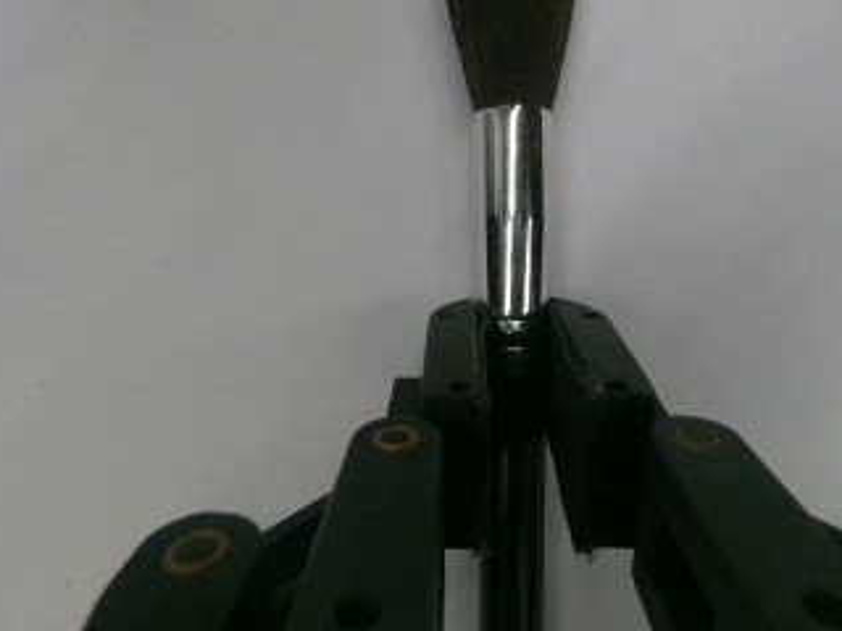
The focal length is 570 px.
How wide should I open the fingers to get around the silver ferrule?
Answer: 0.011 m
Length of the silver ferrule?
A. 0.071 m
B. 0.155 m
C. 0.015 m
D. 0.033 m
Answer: D
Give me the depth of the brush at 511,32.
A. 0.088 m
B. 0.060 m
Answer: A
